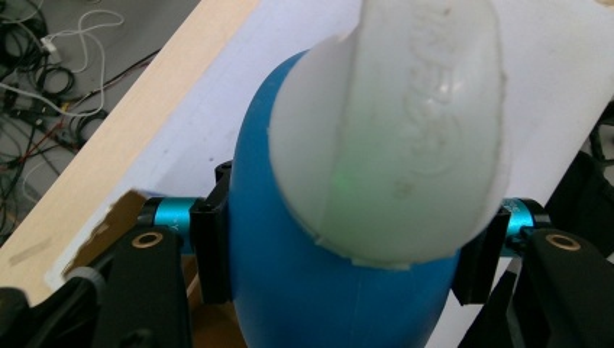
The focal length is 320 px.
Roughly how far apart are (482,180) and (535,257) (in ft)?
0.087

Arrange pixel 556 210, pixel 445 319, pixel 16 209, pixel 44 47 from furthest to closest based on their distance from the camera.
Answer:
pixel 44 47
pixel 16 209
pixel 556 210
pixel 445 319

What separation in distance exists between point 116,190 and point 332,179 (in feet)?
1.612

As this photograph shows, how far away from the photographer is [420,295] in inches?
2.92

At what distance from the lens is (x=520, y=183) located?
0.428m

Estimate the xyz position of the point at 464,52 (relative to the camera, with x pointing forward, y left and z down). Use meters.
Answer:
(0.059, -0.030, -0.023)

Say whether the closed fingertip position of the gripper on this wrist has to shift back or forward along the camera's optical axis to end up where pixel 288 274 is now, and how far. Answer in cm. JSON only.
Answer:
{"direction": "back", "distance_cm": 4.1}

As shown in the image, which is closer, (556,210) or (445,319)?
(445,319)

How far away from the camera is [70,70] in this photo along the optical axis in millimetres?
1196

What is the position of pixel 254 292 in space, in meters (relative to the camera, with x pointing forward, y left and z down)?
(0.078, 0.013, 0.029)

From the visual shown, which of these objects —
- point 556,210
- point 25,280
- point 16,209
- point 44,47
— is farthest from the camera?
point 44,47

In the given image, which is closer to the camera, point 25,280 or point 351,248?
point 351,248

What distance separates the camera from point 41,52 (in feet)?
3.927

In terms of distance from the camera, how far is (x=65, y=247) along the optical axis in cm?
46.0

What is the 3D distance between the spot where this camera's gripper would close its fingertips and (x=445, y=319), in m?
0.384

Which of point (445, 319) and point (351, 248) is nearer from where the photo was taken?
point (351, 248)

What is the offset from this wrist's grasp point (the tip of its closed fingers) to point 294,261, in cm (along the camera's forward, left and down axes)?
(-4.2, 1.2, 1.2)

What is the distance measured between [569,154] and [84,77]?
1.471 metres

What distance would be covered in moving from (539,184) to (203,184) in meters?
0.466

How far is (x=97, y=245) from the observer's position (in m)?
0.298

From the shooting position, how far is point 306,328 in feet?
0.242

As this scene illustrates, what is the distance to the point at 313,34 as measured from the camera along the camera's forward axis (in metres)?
0.473

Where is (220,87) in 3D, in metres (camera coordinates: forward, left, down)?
(0.467, 0.129, -0.129)

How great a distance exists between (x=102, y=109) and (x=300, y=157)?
4.482 feet

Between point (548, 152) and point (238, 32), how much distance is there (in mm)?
480

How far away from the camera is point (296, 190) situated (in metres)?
0.064

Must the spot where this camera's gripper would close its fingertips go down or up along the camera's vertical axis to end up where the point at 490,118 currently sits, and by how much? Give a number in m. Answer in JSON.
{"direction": "up", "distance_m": 0.018}
